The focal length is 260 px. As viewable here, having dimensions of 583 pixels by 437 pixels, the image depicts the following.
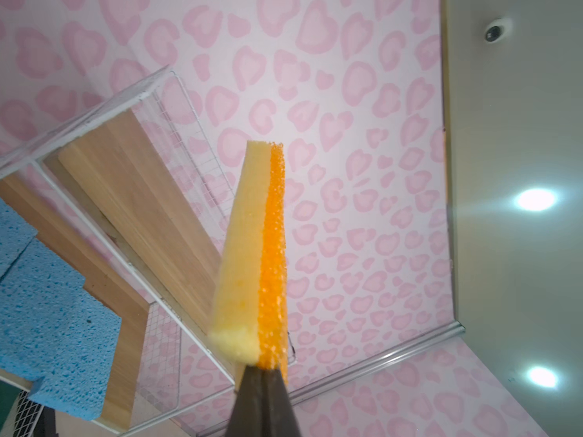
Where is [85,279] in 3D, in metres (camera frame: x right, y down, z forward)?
(-0.283, 0.079, 0.328)

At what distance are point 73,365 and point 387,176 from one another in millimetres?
641

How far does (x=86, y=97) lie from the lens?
0.395 meters

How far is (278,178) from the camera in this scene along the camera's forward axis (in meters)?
0.128

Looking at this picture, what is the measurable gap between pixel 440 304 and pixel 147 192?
92.7cm

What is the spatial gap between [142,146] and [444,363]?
100.8 cm

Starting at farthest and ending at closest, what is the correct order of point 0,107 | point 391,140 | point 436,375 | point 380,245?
point 436,375, point 380,245, point 391,140, point 0,107

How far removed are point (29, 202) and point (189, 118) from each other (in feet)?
0.875

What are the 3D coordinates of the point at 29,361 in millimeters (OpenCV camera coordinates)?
(-240, 123, 211)

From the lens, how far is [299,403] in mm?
894

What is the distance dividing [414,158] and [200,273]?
0.542 meters

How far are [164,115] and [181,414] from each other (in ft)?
2.807

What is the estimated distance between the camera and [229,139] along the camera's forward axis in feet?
1.637

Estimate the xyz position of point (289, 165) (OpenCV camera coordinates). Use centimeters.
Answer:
(-0.9, -10.4, 56.1)

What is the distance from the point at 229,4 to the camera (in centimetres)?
40.8

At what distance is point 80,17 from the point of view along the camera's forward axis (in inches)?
13.92

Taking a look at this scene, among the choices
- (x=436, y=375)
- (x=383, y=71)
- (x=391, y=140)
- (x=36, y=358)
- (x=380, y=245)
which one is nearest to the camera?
(x=36, y=358)

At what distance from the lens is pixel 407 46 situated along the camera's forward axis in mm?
525

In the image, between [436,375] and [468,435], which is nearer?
[468,435]

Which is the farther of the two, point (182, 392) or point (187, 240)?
point (182, 392)

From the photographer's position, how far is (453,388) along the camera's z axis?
827mm

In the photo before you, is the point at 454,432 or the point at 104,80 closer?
the point at 104,80

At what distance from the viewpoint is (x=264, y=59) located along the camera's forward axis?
45.8 cm
